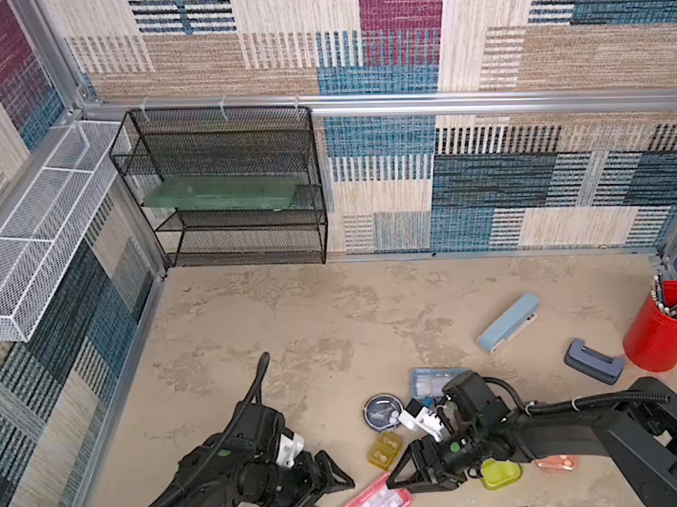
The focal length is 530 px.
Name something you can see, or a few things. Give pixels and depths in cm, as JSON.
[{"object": "black wire mesh shelf", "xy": [221, 190], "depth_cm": 99.2}, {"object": "red pen cup", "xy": [675, 318], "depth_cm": 91.6}]
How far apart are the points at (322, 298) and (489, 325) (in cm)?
37.1
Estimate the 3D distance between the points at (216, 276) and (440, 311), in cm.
51.2
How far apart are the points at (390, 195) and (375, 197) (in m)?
0.034
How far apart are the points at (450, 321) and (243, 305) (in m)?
0.450
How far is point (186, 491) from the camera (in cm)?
55.4
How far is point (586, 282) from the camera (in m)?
1.195
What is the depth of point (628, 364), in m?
1.040
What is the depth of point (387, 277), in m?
1.205
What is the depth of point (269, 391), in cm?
100.0
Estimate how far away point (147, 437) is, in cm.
95.6
